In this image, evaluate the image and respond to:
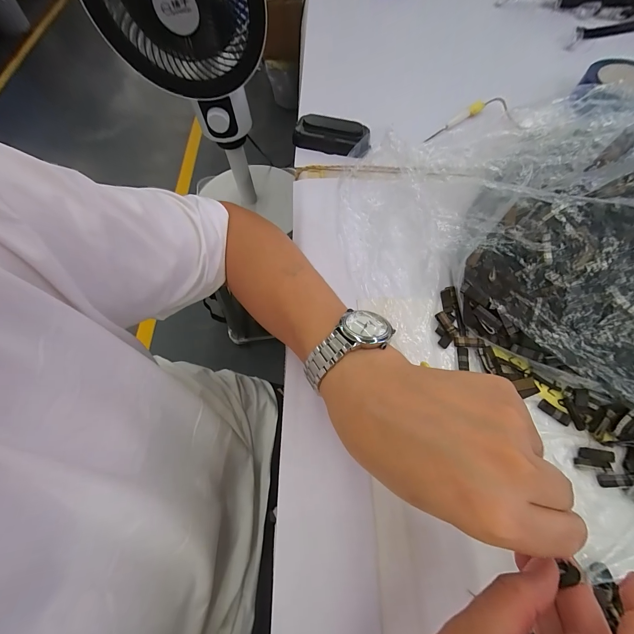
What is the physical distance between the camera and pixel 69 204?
0.192 metres

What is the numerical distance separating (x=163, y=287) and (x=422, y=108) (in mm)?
1118

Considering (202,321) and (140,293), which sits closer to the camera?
(140,293)

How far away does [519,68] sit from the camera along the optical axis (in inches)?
30.14

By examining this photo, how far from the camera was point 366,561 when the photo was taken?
0.734 ft

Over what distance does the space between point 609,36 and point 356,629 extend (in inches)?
38.52

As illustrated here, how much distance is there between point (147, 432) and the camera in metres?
0.238

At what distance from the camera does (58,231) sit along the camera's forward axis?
18.0 centimetres

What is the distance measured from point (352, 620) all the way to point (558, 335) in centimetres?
28.5

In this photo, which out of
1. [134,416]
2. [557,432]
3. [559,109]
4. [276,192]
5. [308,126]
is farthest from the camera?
[276,192]

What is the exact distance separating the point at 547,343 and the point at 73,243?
0.375 metres

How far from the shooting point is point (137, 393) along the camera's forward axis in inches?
9.07

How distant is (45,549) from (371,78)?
3.899ft

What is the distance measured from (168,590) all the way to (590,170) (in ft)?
1.802

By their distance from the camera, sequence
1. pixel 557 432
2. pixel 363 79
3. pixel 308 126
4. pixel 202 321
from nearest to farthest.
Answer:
pixel 557 432 → pixel 308 126 → pixel 363 79 → pixel 202 321

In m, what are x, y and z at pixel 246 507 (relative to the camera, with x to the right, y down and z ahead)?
(-0.089, 0.245, 0.370)

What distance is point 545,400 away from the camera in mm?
273

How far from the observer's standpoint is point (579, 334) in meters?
0.254

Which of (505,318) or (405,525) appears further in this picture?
(505,318)

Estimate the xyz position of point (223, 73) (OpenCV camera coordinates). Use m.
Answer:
(-0.139, -0.362, 0.461)

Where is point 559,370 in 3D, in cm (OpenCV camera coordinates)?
(23.0, 5.1, 27.5)

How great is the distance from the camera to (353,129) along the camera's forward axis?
40.7 cm

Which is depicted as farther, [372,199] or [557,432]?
[372,199]
